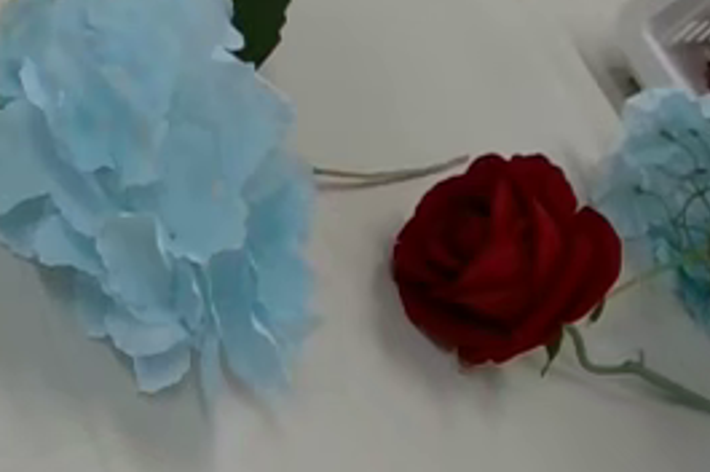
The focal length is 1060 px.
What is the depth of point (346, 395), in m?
0.400
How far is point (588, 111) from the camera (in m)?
0.665
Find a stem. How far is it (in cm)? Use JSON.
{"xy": [630, 368], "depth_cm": 53.1}
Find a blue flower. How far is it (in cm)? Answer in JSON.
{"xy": [124, 130], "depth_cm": 31.5}
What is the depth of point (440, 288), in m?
0.427
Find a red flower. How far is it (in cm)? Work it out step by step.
Position in the image: (497, 261)
Edge pixels: (423, 333), (571, 194)
Span in pixels = √((571 - 423)² + (333 - 194)²) = 203 px
Real span ≈ 8.7 cm
Depth = focal length · real span / span in pixels = 1060 · 8.7 / 203 = 45.4 cm
